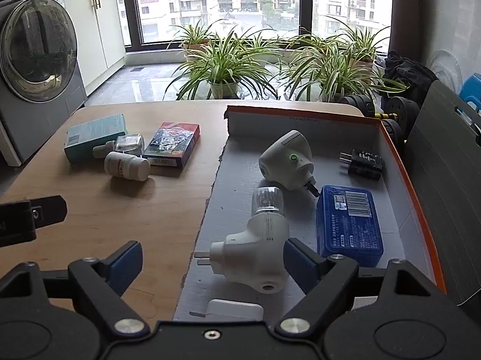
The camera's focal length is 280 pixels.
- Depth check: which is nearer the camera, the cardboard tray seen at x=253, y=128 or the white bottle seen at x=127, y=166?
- the white bottle
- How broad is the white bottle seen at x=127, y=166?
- approx. 3.0 centimeters
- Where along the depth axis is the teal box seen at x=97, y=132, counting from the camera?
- approx. 40.5 centimeters
